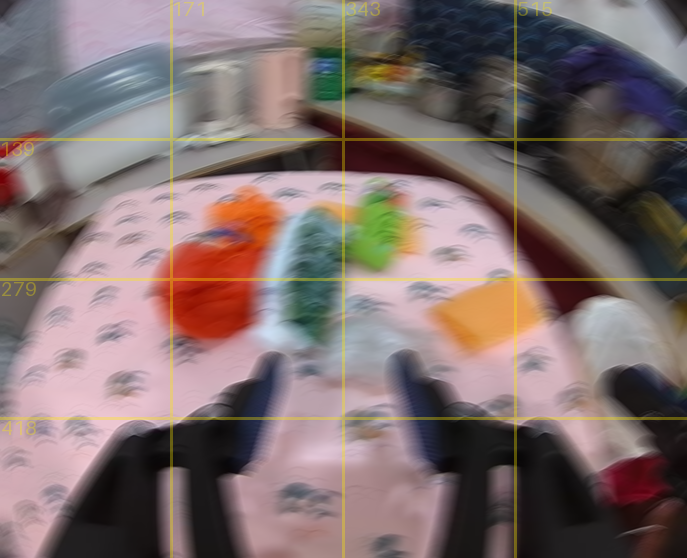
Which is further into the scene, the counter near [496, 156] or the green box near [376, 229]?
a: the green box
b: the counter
b: the counter
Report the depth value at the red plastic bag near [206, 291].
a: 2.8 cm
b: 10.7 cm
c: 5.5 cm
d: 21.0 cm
d: 21.0 cm
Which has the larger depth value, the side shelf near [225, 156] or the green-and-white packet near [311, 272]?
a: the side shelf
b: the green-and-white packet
a: the side shelf
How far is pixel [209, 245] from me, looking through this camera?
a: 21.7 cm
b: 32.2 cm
b: 32.2 cm
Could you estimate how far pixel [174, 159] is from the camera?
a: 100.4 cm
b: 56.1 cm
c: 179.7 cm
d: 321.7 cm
b: 56.1 cm
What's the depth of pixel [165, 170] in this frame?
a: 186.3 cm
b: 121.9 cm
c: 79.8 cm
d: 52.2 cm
d: 52.2 cm
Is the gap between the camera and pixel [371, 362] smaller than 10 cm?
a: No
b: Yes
a: No
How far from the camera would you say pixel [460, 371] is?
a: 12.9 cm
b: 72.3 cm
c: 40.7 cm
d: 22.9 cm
d: 22.9 cm
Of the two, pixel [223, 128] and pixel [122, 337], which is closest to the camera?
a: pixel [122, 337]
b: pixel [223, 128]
a: pixel [122, 337]
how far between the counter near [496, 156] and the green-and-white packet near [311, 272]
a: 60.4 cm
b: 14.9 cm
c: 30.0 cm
a: 60.4 cm
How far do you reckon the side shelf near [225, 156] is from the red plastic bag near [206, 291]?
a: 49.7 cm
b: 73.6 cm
a: 49.7 cm
